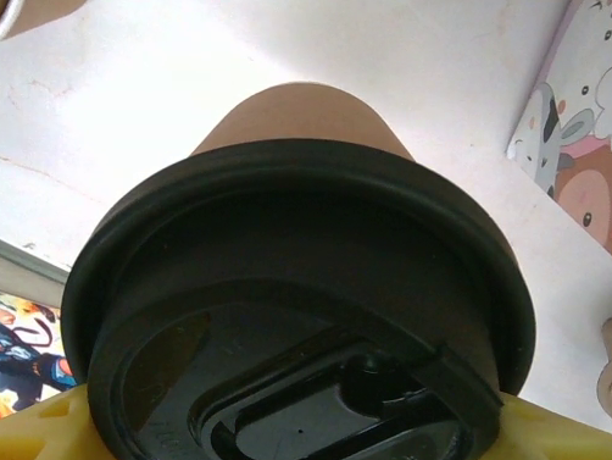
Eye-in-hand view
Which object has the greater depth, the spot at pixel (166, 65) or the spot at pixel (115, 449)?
The spot at pixel (166, 65)
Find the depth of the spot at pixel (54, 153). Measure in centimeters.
~26.0 cm
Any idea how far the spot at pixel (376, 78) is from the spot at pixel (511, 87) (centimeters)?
~6.5 cm
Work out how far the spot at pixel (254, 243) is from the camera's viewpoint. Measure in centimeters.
~6.5 cm
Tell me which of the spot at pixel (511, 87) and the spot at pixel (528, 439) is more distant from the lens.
The spot at pixel (511, 87)
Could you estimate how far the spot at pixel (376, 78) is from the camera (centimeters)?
~23.7 cm
